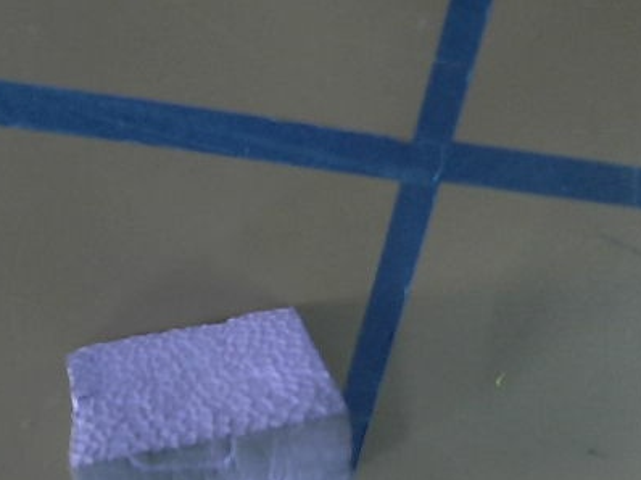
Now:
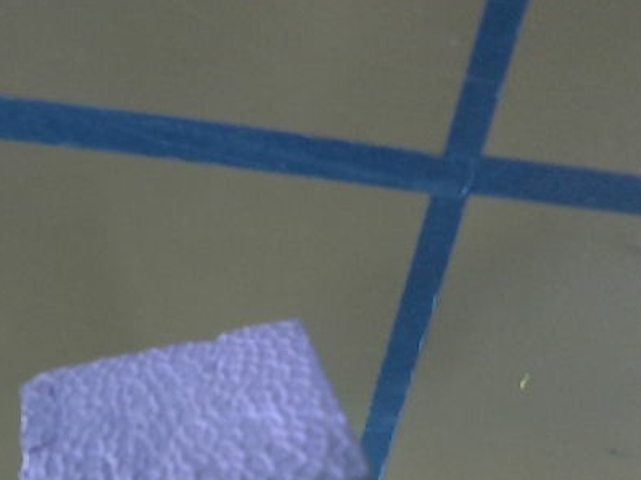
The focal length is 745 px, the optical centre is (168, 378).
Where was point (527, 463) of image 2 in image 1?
[503, 464]
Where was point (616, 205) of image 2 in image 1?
[590, 194]
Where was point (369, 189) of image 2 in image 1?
[337, 176]
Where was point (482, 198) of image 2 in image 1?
[453, 186]
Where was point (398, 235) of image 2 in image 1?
[368, 225]
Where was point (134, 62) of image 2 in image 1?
[89, 38]
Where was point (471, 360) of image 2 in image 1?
[444, 356]
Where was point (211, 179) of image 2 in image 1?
[173, 164]
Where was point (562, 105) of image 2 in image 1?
[534, 89]
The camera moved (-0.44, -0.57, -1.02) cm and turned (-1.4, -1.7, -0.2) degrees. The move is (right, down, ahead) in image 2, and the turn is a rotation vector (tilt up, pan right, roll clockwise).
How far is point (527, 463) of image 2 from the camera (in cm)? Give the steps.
Same point in image 1: (503, 464)
Lens distortion: small
With the camera's turn undone = (503, 464) rotated by (1.4, 1.7, 0.2) degrees = (529, 448)
Disparity in y = 448 - 463 = -15 px
Pixels from centre = 448 - 378 = 70 px
Depth = (focal length · move down - pixels from centre · move ahead) / disparity = (745 · (-0.57) - 70 · (-1.02)) / (-15) = (-424.65 - (-71.4)) / (-15) = -353.25 / (-15) = 23.6 cm
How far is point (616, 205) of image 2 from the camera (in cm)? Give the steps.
Same point in image 1: (590, 194)
Lens distortion: small
With the camera's turn undone = (590, 194) rotated by (1.4, 1.7, 0.2) degrees = (623, 173)
Disparity in y = 173 - 205 = -32 px
Pixels from centre = 173 - 378 = -205 px
Depth = (focal length · move down - pixels from centre · move ahead) / disparity = (745 · (-0.57) - (-205) · (-1.02)) / (-32) = (-424.65 - 209.1) / (-32) = -633.75 / (-32) = 19.8 cm
